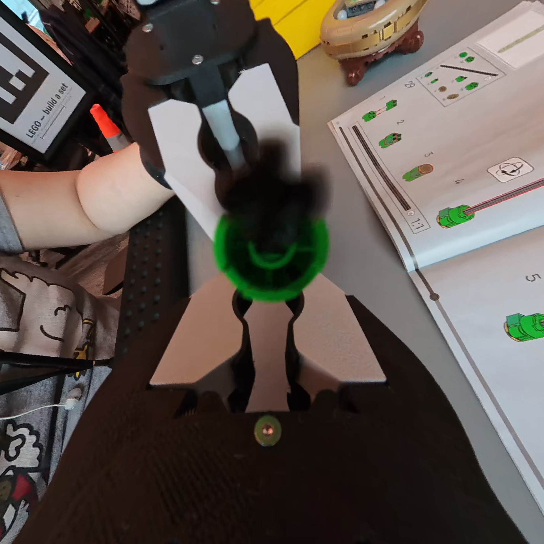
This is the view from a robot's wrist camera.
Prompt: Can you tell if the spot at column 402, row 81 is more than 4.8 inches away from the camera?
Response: Yes.

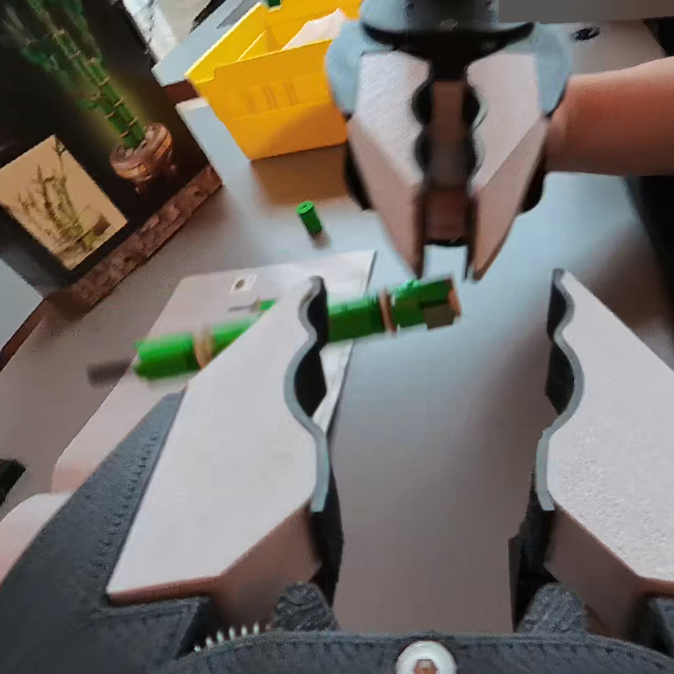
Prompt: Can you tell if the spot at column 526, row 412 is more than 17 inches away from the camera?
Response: No.

